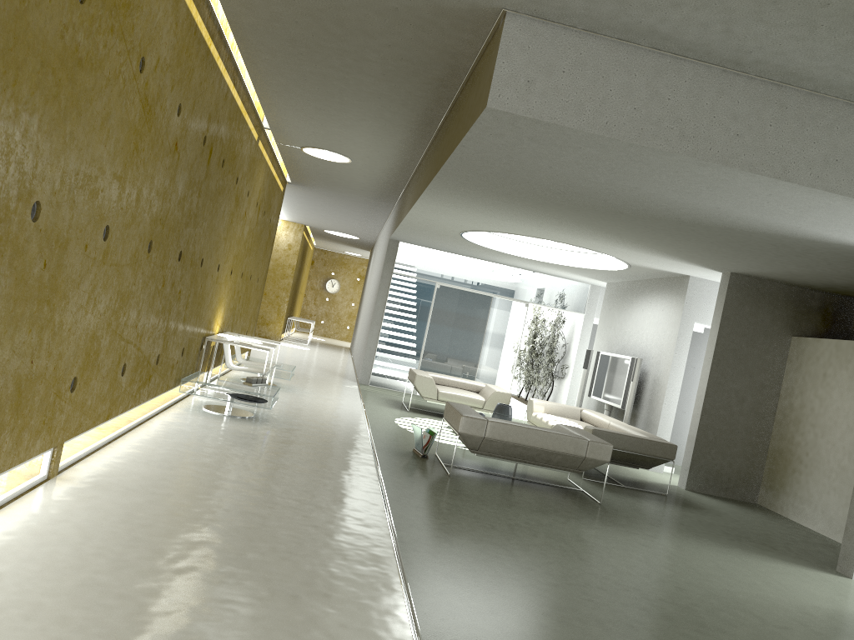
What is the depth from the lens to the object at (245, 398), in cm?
752.5
